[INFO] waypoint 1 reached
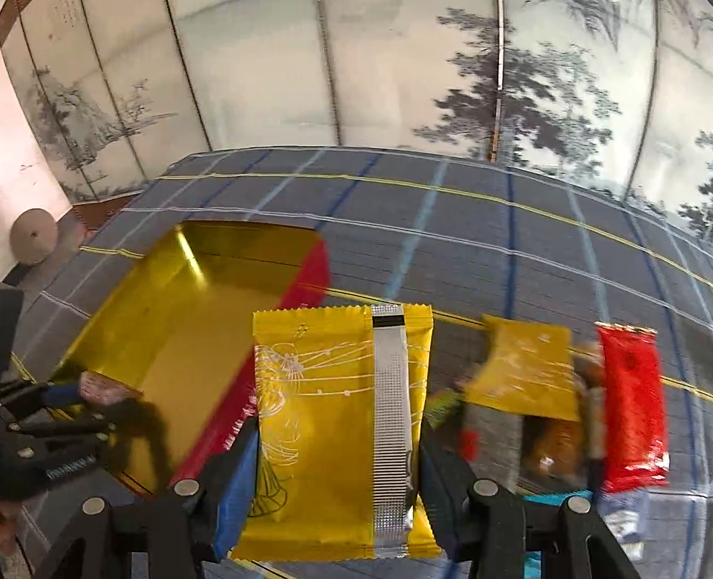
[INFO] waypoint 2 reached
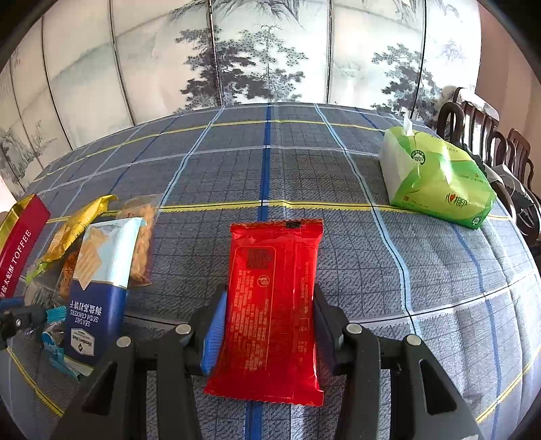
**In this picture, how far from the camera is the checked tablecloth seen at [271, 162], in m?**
0.225 m

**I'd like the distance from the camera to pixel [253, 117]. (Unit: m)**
0.338 m

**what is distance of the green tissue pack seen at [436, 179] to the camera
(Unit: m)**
0.136 m

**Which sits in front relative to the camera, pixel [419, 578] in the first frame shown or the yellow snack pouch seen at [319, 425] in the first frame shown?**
the yellow snack pouch seen at [319, 425] in the first frame shown

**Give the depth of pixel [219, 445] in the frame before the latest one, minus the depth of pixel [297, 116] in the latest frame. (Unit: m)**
-0.175 m

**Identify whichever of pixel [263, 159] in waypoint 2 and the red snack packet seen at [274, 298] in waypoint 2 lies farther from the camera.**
pixel [263, 159] in waypoint 2

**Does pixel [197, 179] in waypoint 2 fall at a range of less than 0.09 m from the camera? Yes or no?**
no

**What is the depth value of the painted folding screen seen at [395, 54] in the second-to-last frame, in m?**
0.753 m

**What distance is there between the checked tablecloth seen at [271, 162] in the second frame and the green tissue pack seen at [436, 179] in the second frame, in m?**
0.176 m

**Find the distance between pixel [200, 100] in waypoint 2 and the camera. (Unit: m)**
0.747 m

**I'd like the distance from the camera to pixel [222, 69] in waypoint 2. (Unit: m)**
0.641 m

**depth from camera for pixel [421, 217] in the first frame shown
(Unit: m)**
0.365 m

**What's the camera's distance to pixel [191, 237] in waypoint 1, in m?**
0.321 m

